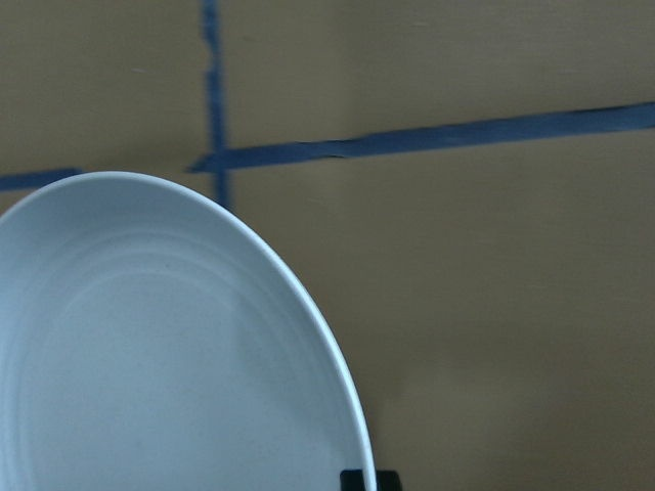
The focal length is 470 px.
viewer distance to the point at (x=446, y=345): 20.4 centimetres.
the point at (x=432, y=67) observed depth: 21.0 centimetres.
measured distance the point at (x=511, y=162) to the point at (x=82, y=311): 19.8 centimetres.
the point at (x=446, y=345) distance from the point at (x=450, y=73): 11.9 centimetres.
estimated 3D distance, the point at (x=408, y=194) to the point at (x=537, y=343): 8.2 centimetres.
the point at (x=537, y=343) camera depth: 19.4 centimetres.
